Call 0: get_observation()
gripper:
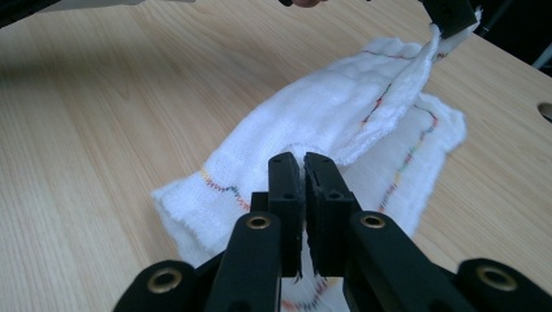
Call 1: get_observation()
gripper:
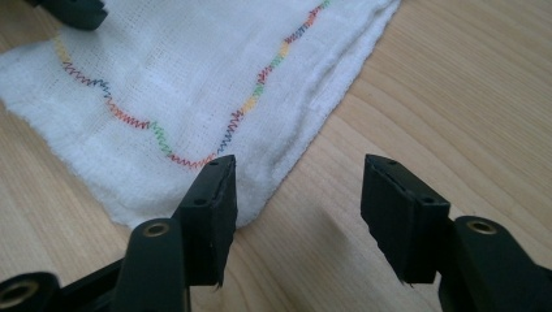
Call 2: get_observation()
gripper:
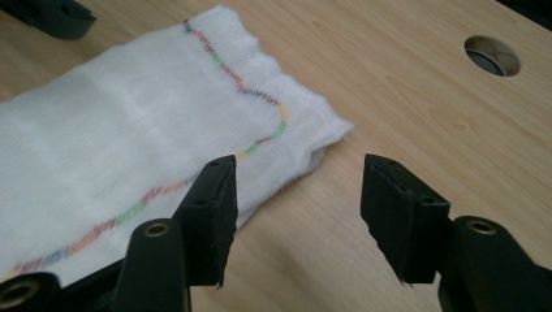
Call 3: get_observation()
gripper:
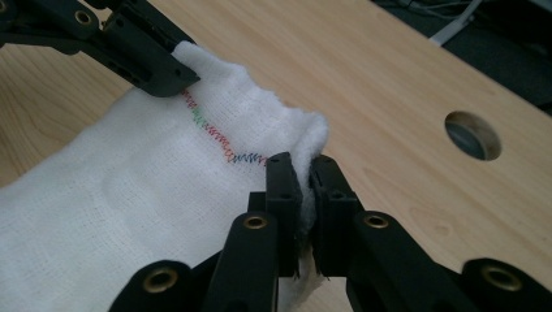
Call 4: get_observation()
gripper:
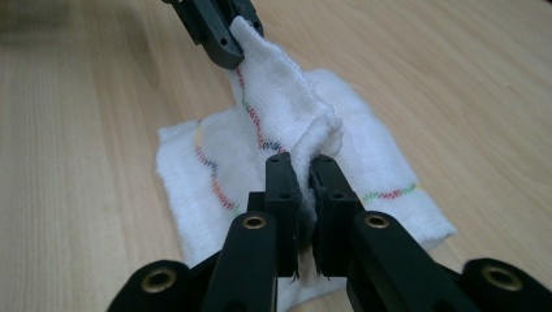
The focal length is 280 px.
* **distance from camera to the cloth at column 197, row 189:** 17.6 centimetres.
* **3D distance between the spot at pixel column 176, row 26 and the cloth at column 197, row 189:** 17.8 centimetres.
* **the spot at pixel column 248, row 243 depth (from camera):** 6.1 centimetres.
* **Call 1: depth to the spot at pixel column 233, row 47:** 14.8 centimetres.
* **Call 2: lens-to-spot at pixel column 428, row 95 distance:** 21.1 centimetres.
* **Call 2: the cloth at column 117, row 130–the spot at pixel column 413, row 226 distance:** 15.2 centimetres.
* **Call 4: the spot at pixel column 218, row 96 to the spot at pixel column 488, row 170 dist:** 21.0 centimetres.
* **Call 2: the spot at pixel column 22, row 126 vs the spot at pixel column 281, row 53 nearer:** The spot at pixel column 22, row 126.
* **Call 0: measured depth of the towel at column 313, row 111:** 20.2 centimetres.
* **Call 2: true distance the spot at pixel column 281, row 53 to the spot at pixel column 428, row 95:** 11.4 centimetres.
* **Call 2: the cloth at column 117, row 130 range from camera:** 15.6 centimetres.
